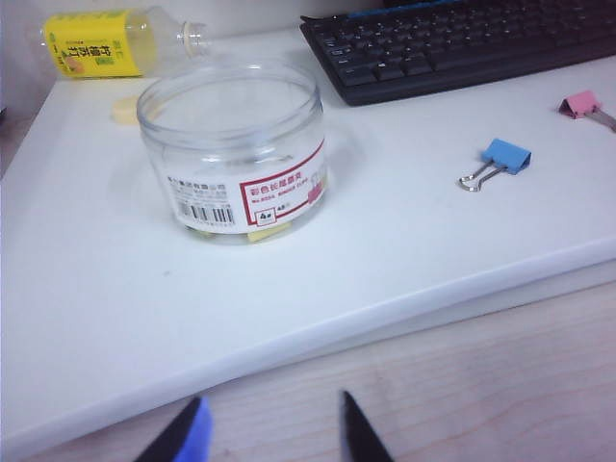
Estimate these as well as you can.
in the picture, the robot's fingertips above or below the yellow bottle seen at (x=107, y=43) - Below.
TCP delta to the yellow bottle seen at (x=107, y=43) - Left 191 mm, then up 34 mm, then forward 382 mm.
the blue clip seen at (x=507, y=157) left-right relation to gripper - Right.
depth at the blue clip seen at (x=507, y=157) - 274 mm.
